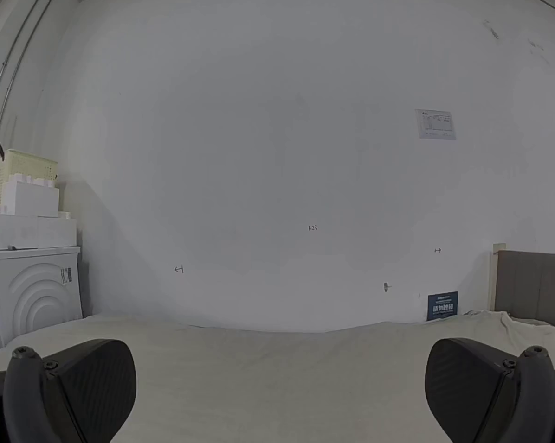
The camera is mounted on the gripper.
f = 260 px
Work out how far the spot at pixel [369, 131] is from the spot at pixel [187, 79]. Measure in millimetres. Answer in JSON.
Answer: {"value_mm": 1012}
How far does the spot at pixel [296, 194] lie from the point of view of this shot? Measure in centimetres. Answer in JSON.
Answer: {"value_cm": 118.3}
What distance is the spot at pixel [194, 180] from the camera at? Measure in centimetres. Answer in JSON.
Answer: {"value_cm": 123.1}
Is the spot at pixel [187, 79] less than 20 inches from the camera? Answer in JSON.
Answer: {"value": false}
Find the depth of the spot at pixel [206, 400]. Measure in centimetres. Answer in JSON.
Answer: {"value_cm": 55.4}
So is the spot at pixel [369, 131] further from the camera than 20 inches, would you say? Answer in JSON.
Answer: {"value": true}
